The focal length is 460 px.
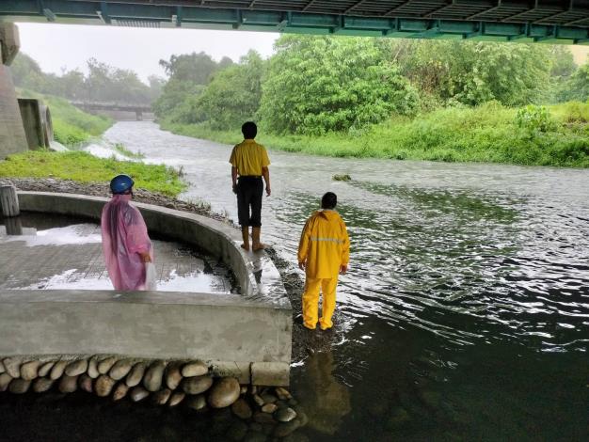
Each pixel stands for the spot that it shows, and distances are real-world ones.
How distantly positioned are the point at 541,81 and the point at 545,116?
43.8ft

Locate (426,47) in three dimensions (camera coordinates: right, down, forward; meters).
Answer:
(11.00, -14.44, 38.16)

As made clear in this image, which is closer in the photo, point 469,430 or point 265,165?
point 469,430

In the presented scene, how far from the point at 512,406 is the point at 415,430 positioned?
1.04 m

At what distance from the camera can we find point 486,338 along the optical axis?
5.51 meters

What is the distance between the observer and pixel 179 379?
4.23 meters

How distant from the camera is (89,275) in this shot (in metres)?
6.64

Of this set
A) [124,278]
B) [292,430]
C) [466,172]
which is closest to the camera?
[292,430]

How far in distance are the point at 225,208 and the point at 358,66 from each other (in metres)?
28.3

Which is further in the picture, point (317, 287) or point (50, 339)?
point (317, 287)

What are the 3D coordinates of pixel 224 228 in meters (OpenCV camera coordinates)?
(-1.16, 0.12, 7.61)

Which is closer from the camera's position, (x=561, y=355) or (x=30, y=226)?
(x=561, y=355)

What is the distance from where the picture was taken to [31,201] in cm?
1073

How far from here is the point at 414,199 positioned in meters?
14.9

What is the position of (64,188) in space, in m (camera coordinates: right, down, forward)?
(-6.59, -0.93, 13.14)

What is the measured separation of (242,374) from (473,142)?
2829cm

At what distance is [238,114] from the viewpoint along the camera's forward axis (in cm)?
5766

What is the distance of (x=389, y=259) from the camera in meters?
8.48

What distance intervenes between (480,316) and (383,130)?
29.8m

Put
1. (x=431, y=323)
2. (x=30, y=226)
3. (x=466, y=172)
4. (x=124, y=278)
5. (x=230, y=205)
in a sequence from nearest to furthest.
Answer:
1. (x=124, y=278)
2. (x=431, y=323)
3. (x=30, y=226)
4. (x=230, y=205)
5. (x=466, y=172)

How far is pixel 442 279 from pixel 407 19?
9.29 meters

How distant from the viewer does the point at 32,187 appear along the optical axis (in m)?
13.0

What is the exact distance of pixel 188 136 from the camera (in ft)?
211
